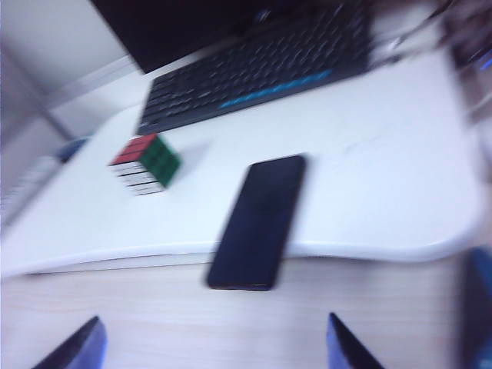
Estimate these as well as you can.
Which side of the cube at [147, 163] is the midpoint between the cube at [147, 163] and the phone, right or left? right
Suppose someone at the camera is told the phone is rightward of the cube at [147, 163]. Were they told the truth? yes
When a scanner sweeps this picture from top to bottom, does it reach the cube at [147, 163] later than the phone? no
